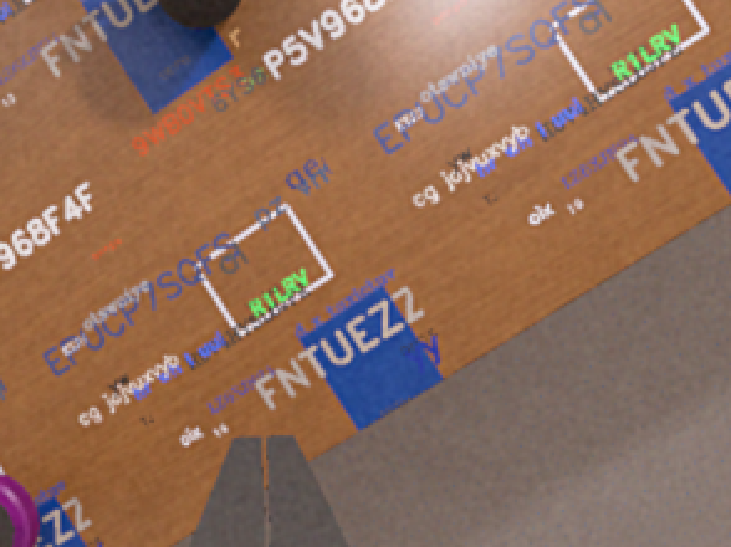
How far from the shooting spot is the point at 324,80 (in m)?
0.482

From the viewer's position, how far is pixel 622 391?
1320 mm

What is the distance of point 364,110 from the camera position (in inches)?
19.05

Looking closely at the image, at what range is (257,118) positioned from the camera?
477mm

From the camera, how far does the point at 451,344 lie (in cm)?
48.1

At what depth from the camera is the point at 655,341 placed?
133.0cm

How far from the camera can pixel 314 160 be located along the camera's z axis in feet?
1.571

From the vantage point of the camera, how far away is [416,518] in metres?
1.271

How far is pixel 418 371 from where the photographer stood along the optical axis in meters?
0.478
